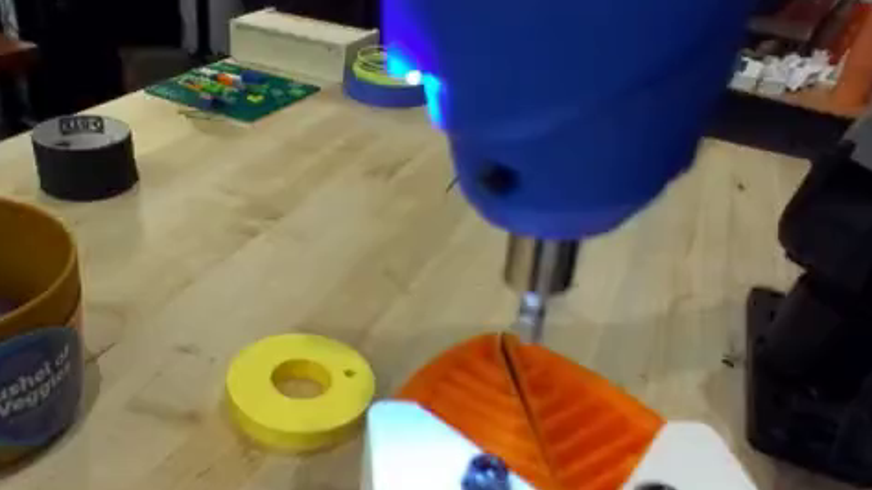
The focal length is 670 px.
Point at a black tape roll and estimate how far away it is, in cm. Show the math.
Pixel: (87, 157)
Edge pixels: (36, 163), (133, 151)
Span in pixels = sqrt((133 - 36)**2 + (163 - 151)**2) = 98 px
Real span ~ 8.1 cm
Distance from the camera = focal length * real span / span in pixels = 670 * 8.1 / 98 = 55.4 cm
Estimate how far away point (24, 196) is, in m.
0.587
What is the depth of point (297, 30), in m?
0.921
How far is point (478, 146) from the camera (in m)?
0.091
